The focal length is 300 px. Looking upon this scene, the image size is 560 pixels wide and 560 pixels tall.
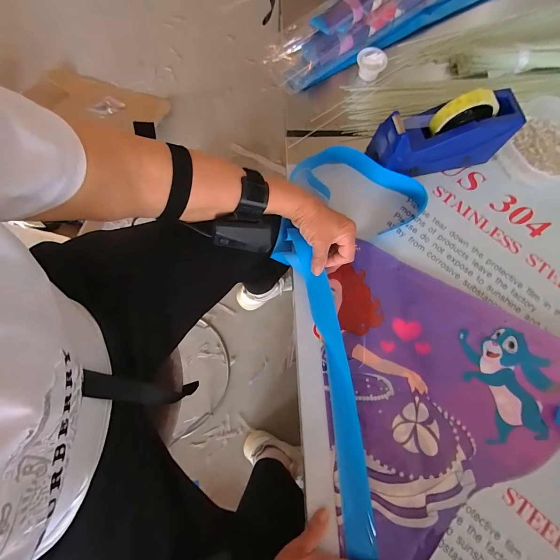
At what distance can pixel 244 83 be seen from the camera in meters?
1.088

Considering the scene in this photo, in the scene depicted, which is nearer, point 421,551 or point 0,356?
point 0,356

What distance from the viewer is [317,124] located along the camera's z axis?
1.747 feet

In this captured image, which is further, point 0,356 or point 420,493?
point 420,493

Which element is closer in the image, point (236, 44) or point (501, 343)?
point (501, 343)

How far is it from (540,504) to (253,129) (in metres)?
1.146

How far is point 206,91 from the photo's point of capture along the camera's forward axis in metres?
1.105

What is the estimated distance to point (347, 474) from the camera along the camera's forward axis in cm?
40.1

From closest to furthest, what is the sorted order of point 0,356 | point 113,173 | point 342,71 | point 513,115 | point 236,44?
point 0,356
point 113,173
point 513,115
point 342,71
point 236,44

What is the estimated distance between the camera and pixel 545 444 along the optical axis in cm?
41.1

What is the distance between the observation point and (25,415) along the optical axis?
0.178m

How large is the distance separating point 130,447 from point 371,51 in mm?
723

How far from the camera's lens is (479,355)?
1.454 feet

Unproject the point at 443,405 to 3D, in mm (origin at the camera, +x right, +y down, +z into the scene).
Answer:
(232, 178, 424)

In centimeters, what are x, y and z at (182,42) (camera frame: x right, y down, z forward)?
(-36.4, -89.0, 112.3)

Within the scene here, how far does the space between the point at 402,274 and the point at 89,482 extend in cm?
46.6

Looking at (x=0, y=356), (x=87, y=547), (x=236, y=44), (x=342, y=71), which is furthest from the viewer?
(x=236, y=44)

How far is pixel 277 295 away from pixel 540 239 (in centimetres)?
58.5

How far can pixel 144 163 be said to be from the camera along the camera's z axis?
283 millimetres

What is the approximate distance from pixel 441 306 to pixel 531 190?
0.873ft

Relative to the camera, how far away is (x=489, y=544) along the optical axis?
1.257 feet

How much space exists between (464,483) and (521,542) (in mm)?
94

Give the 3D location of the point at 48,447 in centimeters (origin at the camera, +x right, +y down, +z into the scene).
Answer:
(-15.4, 11.2, 19.9)
